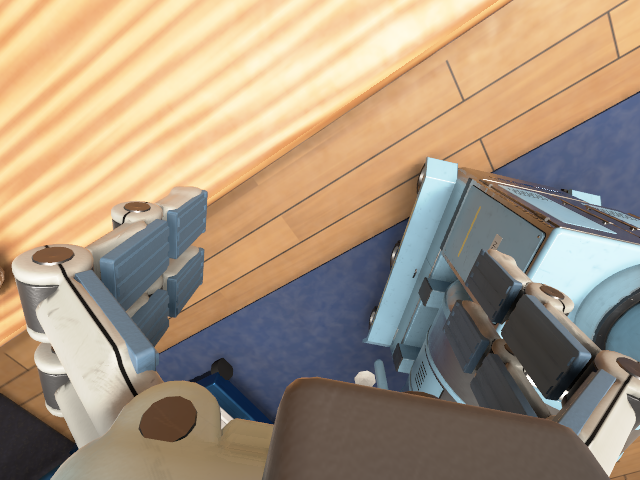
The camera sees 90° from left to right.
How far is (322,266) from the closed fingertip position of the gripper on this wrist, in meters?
1.085

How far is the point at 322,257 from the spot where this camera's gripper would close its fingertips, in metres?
1.081

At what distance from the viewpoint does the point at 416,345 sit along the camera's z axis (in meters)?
1.067

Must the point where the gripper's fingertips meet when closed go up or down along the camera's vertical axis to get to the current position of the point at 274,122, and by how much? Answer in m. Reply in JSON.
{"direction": "up", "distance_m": 0.122}

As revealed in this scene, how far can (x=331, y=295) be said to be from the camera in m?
1.286

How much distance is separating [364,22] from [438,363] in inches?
27.76

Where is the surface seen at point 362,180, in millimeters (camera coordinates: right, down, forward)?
(144, -202, 1095)

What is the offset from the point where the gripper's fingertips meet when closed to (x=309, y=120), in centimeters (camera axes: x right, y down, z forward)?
(-1.7, -12.4, 15.2)

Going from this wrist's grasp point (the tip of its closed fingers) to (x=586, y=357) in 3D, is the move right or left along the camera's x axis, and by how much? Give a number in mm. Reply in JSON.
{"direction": "right", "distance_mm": 65}

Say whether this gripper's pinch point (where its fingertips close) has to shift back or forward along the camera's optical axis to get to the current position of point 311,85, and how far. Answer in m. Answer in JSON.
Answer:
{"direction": "forward", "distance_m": 0.139}

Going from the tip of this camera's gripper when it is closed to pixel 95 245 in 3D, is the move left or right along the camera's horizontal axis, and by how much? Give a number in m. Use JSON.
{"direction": "left", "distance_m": 0.067}

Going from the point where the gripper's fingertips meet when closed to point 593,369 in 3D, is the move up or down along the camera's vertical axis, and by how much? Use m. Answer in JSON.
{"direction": "down", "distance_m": 0.023}

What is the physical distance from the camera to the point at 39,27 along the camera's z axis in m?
0.277

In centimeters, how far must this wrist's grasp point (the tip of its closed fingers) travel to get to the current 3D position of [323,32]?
22.2

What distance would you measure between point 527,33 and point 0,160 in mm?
1178

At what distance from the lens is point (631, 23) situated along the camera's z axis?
0.880 metres

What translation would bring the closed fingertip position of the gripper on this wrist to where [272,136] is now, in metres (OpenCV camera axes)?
(-0.053, -0.111, 0.159)

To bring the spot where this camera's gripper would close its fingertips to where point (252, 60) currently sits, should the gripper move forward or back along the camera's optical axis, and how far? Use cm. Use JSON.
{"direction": "forward", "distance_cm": 13.2}

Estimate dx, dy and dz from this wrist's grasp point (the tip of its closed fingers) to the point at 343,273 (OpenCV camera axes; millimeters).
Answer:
(83, 117, 1091)

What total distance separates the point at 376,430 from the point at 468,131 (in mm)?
1147
